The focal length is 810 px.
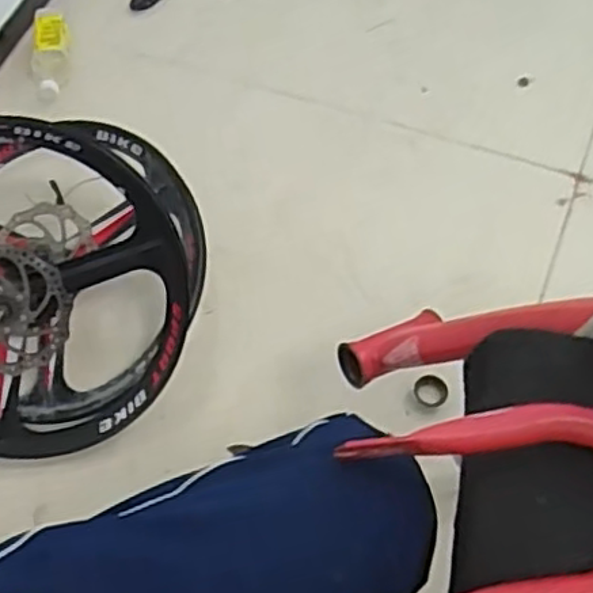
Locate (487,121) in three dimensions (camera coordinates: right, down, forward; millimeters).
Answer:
(278, -260, 1222)

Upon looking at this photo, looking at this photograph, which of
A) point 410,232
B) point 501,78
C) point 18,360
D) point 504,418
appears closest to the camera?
point 504,418

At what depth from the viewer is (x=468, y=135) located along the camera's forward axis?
121.2 centimetres

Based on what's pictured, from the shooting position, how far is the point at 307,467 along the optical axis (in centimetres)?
51.0

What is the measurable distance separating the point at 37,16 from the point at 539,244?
33.33 inches

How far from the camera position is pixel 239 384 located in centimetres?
105.8

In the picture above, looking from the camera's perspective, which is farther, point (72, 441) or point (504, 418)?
point (72, 441)

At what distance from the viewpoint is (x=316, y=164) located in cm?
119.5

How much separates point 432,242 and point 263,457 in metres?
0.65

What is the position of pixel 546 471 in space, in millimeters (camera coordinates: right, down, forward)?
(158, 112, 537)

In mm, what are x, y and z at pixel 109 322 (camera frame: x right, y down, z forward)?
(-282, 38, 1180)

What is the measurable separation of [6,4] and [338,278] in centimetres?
78.0

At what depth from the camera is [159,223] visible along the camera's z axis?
90.6 cm

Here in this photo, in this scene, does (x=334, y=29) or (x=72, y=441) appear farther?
(x=334, y=29)

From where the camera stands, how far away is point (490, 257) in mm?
1111

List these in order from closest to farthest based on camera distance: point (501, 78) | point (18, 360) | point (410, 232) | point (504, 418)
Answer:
point (504, 418)
point (18, 360)
point (410, 232)
point (501, 78)

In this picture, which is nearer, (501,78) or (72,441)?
(72,441)

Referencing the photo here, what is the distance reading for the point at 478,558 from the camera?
536mm

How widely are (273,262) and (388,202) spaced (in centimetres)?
18.5

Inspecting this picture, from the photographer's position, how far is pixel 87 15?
1.30m

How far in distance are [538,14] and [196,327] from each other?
76.4cm

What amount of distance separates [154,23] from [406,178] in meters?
0.52

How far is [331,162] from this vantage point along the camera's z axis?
1.20 metres
